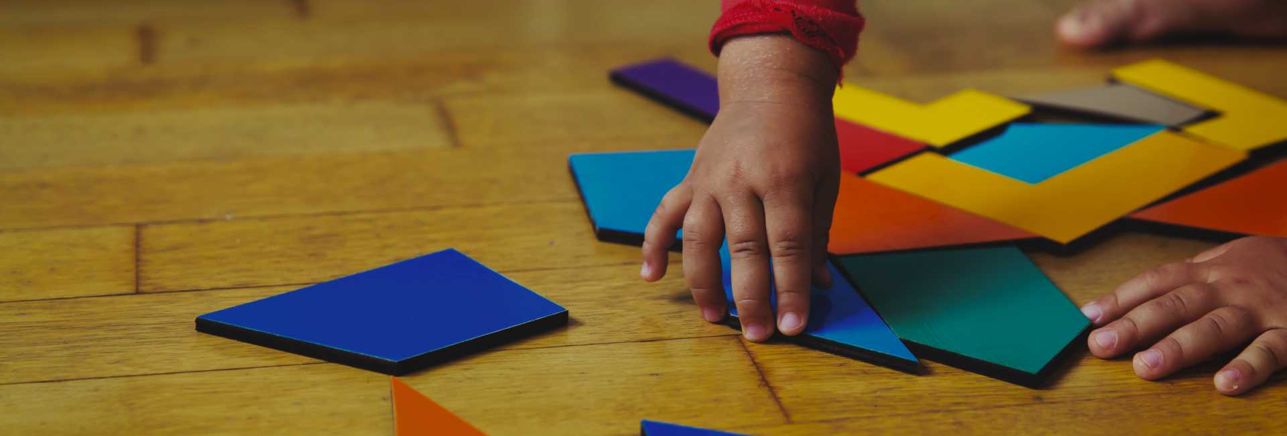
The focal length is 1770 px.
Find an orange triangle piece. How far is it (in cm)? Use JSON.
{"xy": [903, 221], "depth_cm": 75.1}
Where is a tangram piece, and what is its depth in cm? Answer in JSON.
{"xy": [1068, 188], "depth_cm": 79.0}
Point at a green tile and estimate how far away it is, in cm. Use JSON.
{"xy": [972, 309], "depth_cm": 68.4}
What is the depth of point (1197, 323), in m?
0.66
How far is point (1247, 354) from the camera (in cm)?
64.9
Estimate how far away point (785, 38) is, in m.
0.67
